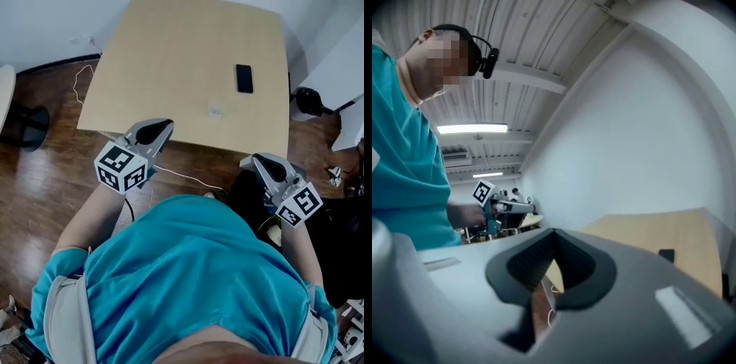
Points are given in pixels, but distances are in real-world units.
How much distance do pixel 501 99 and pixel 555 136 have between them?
1206 millimetres

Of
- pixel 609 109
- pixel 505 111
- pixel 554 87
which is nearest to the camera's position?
pixel 609 109

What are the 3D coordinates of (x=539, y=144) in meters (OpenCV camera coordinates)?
(-0.349, -0.960, 2.600)

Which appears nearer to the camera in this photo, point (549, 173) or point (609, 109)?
point (609, 109)

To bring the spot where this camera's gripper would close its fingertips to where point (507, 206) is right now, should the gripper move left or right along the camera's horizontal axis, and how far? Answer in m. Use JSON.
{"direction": "left", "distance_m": 0.121}

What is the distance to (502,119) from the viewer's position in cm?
199.3

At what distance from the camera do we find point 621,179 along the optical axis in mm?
1014

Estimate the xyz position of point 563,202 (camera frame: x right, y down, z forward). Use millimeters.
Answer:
(174, 411, 2074)

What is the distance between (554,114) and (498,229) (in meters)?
1.96

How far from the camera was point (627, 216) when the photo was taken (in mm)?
923

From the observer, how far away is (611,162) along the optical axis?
3.563 feet

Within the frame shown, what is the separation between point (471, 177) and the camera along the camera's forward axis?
13.718ft

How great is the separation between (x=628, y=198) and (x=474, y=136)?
8.406 feet

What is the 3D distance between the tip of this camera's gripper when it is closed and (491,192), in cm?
23.0

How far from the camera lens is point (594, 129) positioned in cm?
120.7

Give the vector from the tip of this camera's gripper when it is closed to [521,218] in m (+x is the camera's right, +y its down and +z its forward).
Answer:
(-0.097, 0.066, 0.215)

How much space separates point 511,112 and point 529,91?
1.956ft

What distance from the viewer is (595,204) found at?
1374 millimetres

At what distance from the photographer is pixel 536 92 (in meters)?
1.54

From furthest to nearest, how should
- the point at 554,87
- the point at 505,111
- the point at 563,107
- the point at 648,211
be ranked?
the point at 505,111 → the point at 563,107 → the point at 554,87 → the point at 648,211

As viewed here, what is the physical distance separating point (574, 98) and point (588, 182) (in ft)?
4.21

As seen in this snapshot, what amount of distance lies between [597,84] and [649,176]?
3.914ft

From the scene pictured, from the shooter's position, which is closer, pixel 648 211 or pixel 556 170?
pixel 648 211

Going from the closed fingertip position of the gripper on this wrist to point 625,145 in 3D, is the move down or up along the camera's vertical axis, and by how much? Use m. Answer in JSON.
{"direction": "up", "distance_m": 0.409}

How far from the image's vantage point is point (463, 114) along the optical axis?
1.48 m

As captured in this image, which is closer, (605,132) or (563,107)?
(605,132)

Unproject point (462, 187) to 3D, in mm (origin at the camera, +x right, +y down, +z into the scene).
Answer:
(-4230, 268, 4090)
